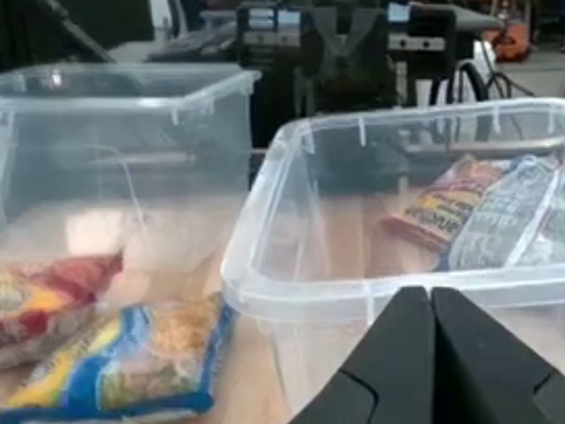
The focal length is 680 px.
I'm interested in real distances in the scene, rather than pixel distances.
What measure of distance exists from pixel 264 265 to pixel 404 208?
0.209 metres

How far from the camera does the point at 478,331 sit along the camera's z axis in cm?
8.5

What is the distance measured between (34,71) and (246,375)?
438 millimetres

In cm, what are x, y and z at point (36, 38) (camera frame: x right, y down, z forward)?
(-24.5, -17.6, 70.9)

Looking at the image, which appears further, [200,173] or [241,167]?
[241,167]

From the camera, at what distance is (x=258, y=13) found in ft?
1.952

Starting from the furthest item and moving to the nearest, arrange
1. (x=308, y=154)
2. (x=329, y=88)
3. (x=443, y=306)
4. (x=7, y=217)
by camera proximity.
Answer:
(x=7, y=217)
(x=329, y=88)
(x=308, y=154)
(x=443, y=306)

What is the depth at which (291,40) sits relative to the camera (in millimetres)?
579

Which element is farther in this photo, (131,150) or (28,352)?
(131,150)

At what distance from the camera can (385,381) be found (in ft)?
0.235

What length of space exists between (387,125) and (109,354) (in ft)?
0.701

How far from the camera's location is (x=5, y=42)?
2.299ft

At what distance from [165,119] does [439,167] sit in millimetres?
212

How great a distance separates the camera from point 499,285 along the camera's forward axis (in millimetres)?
201

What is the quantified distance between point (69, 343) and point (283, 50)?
30.6 centimetres

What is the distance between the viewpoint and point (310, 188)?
1.356 ft

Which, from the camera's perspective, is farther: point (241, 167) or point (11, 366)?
point (241, 167)

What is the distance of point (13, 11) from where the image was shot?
690mm

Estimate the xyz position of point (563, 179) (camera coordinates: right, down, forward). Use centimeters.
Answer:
(17.5, -2.0, 40.0)

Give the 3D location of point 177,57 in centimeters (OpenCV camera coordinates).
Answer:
(-16.7, -25.4, 112.7)

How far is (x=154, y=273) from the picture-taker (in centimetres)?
58.4

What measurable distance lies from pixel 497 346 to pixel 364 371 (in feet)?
0.058

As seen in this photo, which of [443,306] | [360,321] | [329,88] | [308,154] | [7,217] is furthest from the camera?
[7,217]
